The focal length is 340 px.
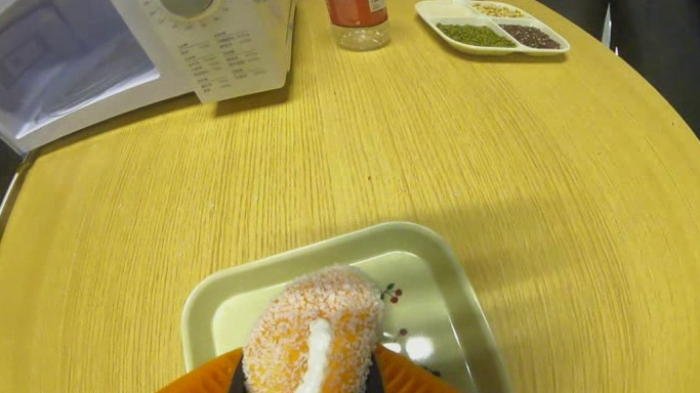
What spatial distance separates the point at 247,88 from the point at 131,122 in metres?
0.16

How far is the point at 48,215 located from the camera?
23.4 centimetres

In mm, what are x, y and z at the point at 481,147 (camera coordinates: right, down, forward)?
(94, -40, 218)

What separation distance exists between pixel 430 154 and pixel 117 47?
47.1cm

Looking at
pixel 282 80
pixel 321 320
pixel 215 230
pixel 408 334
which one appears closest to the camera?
pixel 321 320

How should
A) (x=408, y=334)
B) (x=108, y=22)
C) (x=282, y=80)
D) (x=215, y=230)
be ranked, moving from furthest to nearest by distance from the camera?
1. (x=108, y=22)
2. (x=282, y=80)
3. (x=215, y=230)
4. (x=408, y=334)

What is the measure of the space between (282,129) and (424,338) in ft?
0.65

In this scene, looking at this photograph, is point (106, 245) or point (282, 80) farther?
point (282, 80)

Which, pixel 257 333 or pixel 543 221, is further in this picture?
pixel 543 221

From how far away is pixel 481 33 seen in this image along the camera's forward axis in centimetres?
29.8

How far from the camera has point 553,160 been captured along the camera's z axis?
0.20 meters

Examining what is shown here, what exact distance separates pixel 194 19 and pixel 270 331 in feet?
0.76

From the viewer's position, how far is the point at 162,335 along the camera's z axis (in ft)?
0.53

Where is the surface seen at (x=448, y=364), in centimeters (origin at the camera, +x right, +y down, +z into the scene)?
(5.4, 9.5, 14.2)

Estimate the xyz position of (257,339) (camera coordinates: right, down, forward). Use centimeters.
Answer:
(-3.5, 6.5, 11.6)

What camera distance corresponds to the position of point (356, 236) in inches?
6.91

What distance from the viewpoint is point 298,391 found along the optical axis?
9.6 centimetres

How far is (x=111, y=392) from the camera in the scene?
0.13 m

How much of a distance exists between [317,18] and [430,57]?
0.18m

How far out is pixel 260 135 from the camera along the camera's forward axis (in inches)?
9.98

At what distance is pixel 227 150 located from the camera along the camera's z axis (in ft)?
0.81

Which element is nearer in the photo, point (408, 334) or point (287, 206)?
point (408, 334)

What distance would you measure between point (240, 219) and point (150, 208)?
0.09m
